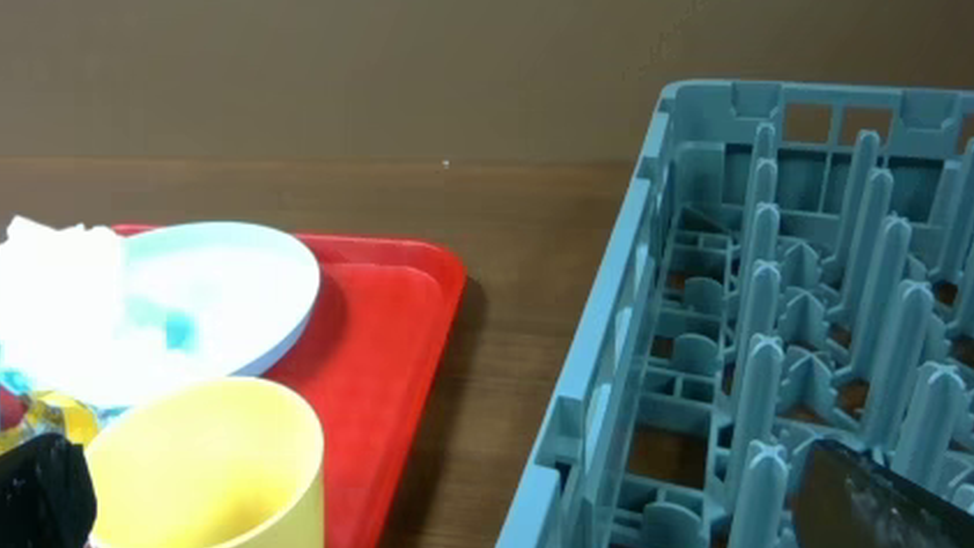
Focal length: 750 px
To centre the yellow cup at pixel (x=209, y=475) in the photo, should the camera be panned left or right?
Left

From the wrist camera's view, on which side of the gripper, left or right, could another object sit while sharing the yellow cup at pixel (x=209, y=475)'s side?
Left

